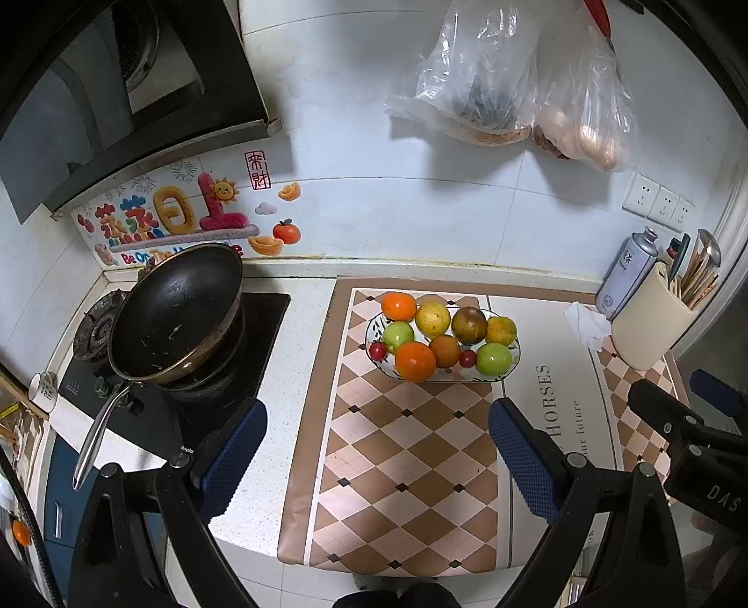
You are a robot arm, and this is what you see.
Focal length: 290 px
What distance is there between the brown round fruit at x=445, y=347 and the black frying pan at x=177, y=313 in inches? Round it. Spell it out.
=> twenty inches
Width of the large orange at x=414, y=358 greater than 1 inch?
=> yes
